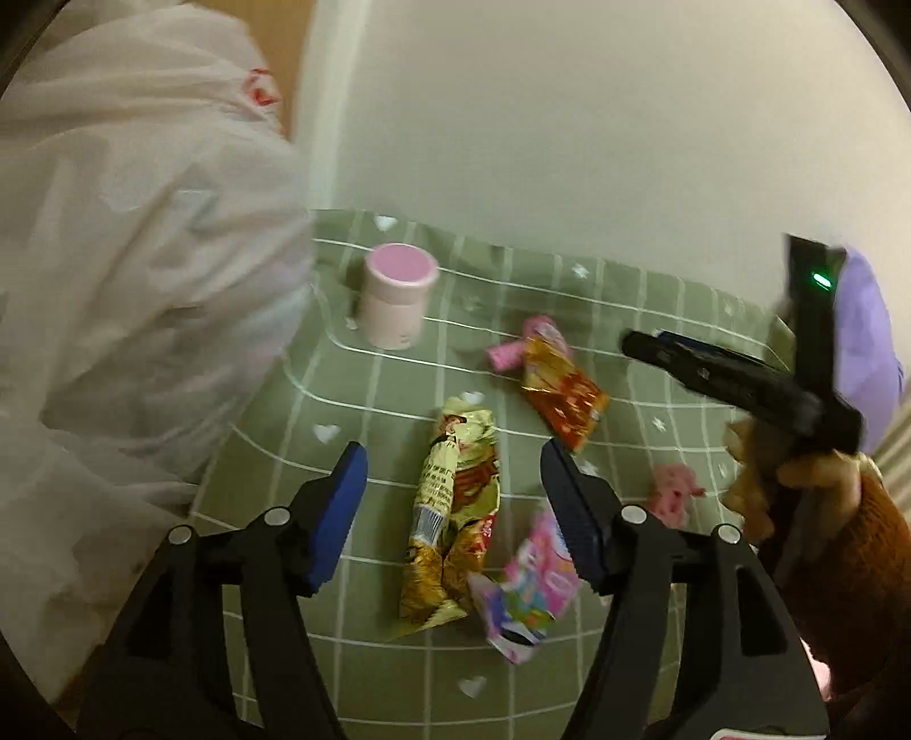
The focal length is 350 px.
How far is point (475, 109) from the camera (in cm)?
21.3
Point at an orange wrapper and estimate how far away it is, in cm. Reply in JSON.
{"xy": [561, 393], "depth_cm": 25.4}
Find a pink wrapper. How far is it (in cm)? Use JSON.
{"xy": [513, 348], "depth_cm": 27.6}
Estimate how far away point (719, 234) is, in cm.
27.0
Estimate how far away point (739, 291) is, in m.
0.32
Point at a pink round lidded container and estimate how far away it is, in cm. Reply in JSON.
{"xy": [399, 296], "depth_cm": 22.9}
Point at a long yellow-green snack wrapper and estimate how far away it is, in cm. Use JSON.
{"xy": [456, 513], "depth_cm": 18.2}
